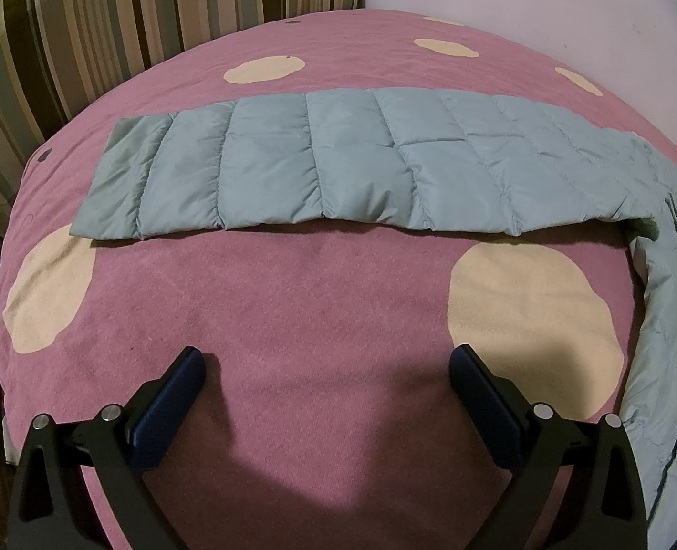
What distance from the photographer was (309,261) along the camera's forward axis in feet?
0.421

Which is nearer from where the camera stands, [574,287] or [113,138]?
[574,287]

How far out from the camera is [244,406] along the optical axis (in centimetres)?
9.4

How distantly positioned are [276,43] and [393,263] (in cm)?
45.6

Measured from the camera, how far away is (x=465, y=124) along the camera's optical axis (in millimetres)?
174

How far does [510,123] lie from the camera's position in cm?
17.7

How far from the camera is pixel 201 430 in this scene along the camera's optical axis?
0.088 metres

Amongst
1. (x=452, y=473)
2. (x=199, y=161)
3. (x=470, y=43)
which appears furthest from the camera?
(x=470, y=43)

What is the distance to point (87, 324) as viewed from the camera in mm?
108

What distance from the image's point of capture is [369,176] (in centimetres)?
14.0

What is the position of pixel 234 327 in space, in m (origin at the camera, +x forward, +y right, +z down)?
(0.111, -0.042, 0.021)

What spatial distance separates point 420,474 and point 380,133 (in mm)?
176

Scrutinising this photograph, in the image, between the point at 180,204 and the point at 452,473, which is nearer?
the point at 452,473

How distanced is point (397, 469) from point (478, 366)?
4.5cm

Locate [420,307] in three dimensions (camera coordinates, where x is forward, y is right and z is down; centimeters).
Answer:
(11.5, 3.3, 1.3)

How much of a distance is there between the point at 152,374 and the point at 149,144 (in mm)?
154

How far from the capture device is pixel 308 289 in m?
0.121

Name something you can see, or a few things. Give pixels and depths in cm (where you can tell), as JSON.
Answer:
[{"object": "pale blue quilted puffer jacket", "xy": [351, 164], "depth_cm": 14.5}, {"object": "pale wall", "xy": [541, 3]}]
